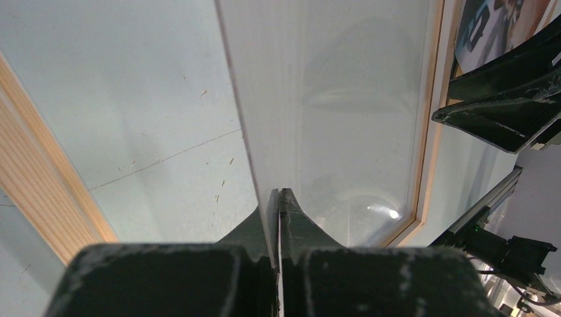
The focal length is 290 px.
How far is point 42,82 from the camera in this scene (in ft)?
0.37

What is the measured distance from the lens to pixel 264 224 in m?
0.09

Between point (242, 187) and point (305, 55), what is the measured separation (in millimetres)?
97

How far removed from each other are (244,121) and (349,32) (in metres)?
0.10

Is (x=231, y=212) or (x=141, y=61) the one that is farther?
(x=231, y=212)

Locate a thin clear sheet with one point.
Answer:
(344, 105)

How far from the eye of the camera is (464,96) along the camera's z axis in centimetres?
29.3

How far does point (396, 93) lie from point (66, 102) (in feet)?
0.83

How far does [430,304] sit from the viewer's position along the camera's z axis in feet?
0.10

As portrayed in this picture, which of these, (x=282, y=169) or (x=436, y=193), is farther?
(x=436, y=193)

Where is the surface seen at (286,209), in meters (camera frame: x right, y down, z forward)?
(0.001, 0.019, 0.109)

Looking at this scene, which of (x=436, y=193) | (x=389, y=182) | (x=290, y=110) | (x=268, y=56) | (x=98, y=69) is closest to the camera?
(x=98, y=69)

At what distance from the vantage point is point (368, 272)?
0.105 feet

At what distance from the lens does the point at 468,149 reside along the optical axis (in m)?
0.45

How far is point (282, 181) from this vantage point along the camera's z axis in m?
0.21

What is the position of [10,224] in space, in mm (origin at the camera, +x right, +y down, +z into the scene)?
(-118, 29, 123)

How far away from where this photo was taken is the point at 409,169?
0.34 m
